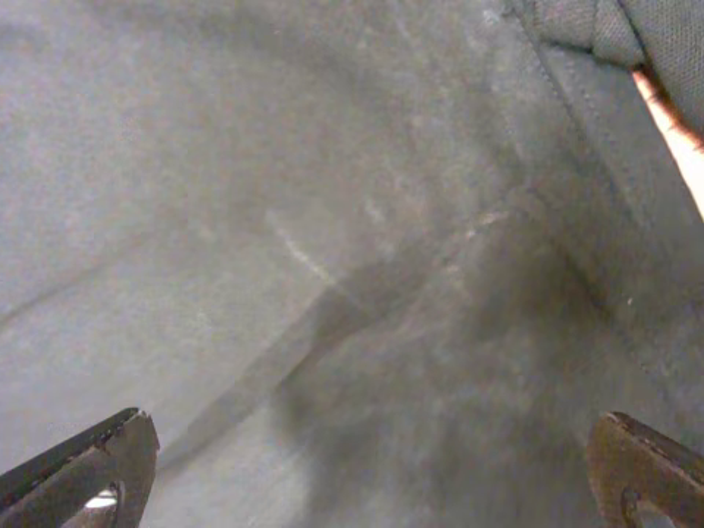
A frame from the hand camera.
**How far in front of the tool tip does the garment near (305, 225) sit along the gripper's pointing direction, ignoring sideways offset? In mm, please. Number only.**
81

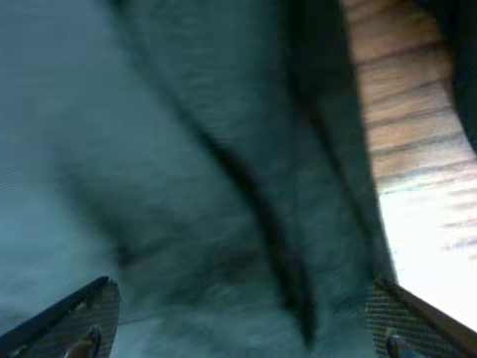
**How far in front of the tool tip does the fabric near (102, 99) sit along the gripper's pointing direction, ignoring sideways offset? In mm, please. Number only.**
23

